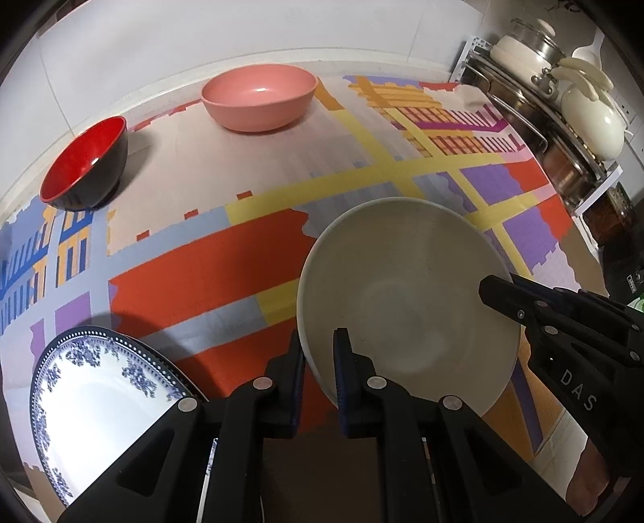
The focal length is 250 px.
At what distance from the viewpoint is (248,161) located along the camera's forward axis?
211 millimetres

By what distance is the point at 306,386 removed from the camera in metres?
0.14

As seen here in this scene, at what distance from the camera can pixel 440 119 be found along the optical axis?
29.7 cm

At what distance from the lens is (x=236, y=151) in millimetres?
215

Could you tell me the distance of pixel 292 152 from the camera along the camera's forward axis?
0.22 metres

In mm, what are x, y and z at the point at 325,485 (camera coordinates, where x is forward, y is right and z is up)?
(113, 4, -132)

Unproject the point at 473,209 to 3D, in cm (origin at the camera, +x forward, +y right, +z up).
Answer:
(21.9, 16.3, 6.9)

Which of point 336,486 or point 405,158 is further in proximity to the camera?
point 405,158

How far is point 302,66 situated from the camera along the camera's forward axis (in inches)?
10.43

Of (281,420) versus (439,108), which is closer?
(281,420)

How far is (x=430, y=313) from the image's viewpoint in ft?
0.49

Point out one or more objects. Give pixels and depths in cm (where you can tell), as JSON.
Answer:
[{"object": "blue-and-white plate", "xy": [101, 386]}, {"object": "colourful mat", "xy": [209, 278], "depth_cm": 16.2}, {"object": "pink bowl", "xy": [260, 97], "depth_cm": 23.5}, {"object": "large beige bowl", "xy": [403, 290], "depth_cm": 15.4}]

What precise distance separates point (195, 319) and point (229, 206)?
94 millimetres

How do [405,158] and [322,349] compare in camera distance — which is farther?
[405,158]

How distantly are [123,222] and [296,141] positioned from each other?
19.0 cm

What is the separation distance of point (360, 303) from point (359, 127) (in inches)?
8.56

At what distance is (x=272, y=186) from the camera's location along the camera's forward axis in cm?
20.0

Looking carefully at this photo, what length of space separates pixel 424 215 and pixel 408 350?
8.4cm
